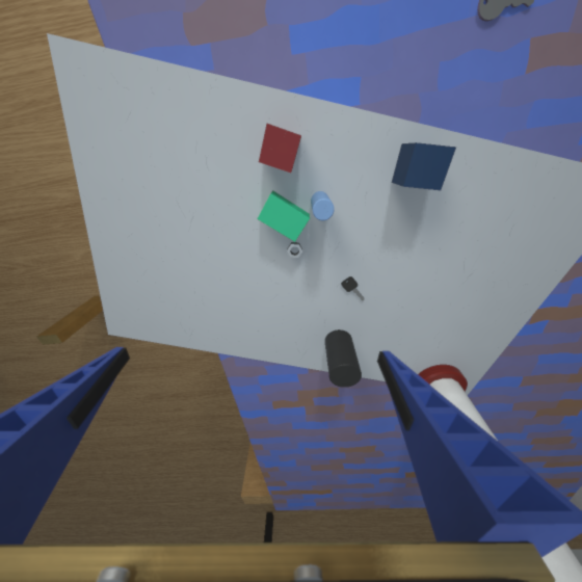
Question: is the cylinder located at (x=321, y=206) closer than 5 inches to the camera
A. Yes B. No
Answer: B. No

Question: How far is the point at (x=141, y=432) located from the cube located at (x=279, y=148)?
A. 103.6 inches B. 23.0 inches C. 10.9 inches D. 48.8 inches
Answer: A. 103.6 inches

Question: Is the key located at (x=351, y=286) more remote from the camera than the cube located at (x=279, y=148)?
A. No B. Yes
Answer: B. Yes

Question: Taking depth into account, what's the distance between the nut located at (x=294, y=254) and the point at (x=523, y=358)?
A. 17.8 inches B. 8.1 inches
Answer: A. 17.8 inches

